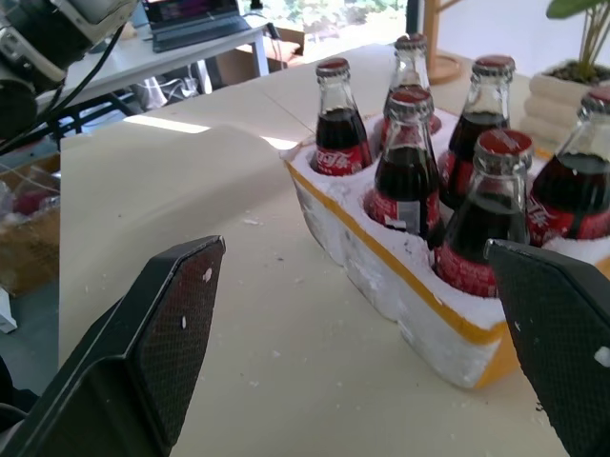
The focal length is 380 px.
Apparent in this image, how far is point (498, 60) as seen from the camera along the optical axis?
271mm

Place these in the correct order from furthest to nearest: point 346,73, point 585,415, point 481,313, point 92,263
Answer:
1. point 92,263
2. point 346,73
3. point 481,313
4. point 585,415

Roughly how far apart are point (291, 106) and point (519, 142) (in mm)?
550

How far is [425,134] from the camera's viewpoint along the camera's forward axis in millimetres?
253

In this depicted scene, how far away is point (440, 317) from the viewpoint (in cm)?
22.9

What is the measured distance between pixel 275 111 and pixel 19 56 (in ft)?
1.44

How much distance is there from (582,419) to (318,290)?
30.2 cm

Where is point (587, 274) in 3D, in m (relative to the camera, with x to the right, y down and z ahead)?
(0.055, 0.009, 0.071)

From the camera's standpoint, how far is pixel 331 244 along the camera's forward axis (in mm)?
366

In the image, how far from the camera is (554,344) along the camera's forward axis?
0.07 m

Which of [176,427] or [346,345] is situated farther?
[346,345]

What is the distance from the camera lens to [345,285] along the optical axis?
1.192ft

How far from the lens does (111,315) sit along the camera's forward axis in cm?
6.3

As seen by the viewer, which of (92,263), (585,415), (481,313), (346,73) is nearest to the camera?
(585,415)

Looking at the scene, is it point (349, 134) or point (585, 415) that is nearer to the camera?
point (585, 415)

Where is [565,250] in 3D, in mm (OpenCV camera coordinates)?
(167, 15, 235)

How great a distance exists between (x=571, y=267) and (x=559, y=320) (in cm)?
1.1

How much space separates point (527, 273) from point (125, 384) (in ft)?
0.27

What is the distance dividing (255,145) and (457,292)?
1.479 ft

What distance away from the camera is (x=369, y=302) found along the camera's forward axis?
34.1 centimetres

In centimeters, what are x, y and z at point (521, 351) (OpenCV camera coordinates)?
(5.1, 2.8, 8.5)

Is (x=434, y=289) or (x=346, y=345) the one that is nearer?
(x=434, y=289)

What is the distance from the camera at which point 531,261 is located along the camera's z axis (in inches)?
3.20
